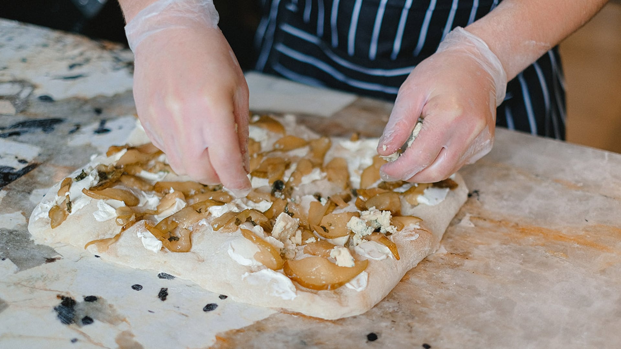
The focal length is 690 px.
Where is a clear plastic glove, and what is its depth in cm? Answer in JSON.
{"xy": [444, 111], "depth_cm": 52.2}
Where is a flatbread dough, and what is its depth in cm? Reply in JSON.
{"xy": [255, 279], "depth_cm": 49.6}
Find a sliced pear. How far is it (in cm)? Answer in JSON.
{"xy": [321, 272], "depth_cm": 49.7}
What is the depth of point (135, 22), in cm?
54.1
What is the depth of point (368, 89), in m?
0.775
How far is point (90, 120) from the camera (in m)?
0.697
